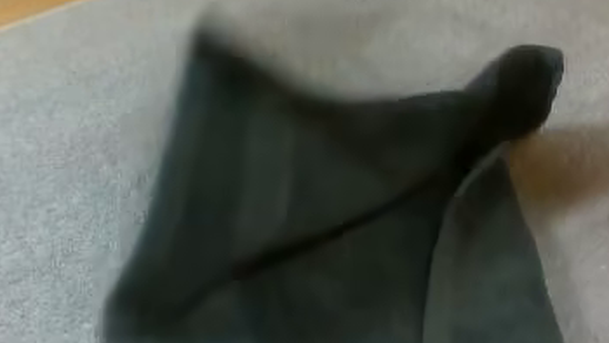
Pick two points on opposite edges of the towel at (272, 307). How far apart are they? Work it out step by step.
Real size ≈ 21.5 cm
Edge pixels: (104, 320), (545, 286)
Size in pixels = √((545 - 104)² + (320 - 286)²) = 442 px
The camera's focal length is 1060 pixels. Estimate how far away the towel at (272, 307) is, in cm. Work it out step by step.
Depth = focal length × real size / size in pixels = 1060 × 21.5 / 442 = 51.6 cm
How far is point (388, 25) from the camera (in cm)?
67.6
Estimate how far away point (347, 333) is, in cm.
50.3
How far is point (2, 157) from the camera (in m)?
0.568
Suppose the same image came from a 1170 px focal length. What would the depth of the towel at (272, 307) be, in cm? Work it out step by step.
Depth = focal length × real size / size in pixels = 1170 × 21.5 / 442 = 56.9 cm
